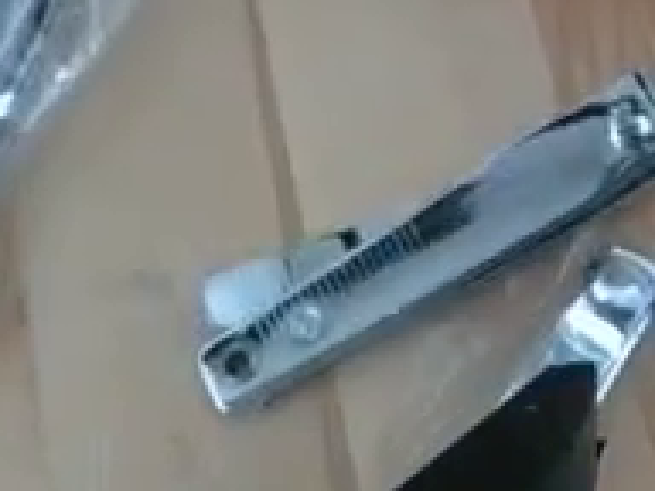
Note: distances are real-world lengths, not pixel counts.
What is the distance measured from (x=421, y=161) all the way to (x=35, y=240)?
61 mm

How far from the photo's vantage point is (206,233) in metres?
0.183

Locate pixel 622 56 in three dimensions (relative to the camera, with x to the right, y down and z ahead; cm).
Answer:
(4.7, -3.1, 17.4)

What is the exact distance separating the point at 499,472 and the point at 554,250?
9.4 centimetres

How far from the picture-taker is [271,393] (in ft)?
0.572

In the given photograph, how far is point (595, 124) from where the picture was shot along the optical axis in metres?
0.164

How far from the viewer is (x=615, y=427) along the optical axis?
16.2 centimetres

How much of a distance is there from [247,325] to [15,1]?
0.066m

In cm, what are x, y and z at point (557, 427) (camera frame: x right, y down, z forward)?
(1.8, 1.5, 8.7)

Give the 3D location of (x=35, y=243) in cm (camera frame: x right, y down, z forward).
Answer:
(-4.3, 0.0, 19.0)

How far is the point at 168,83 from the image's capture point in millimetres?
191

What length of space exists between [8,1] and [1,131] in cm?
2.1

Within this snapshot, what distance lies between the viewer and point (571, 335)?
0.540 ft

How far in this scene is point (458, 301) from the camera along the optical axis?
0.172 meters

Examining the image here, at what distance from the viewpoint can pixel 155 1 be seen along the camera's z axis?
19.4 cm

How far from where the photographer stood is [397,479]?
0.168 metres
